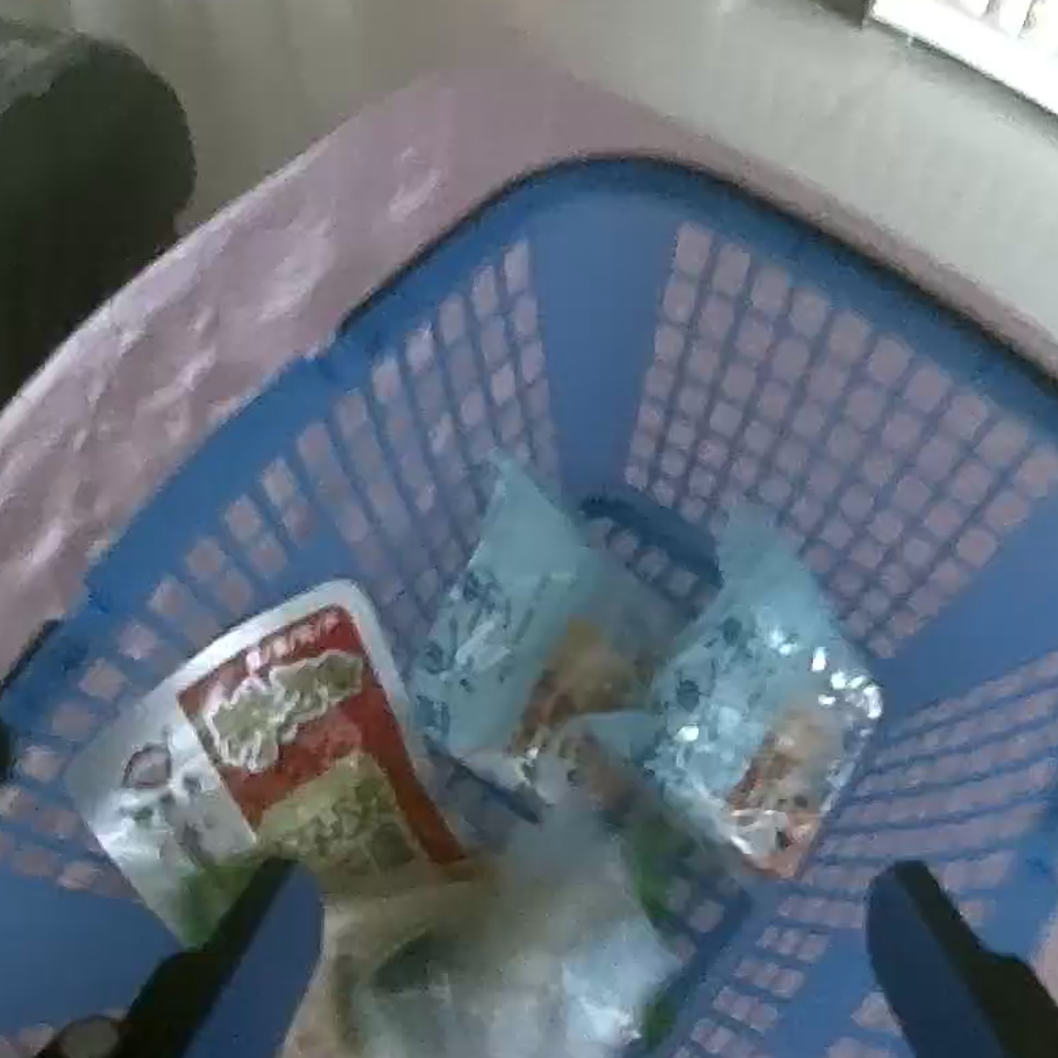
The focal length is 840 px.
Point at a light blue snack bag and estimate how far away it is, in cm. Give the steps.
Location: (767, 707)
Opposite edges: (702, 834), (819, 588)
Size in pixels = sqrt((819 - 702)^2 + (834 - 588)^2) = 272 px
True size: about 7.5 cm
Distance = focal length * true size / size in pixels = 840 * 7.5 / 272 = 23.2 cm
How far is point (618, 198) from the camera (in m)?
0.185
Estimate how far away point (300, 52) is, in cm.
112.6
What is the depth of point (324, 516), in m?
0.182
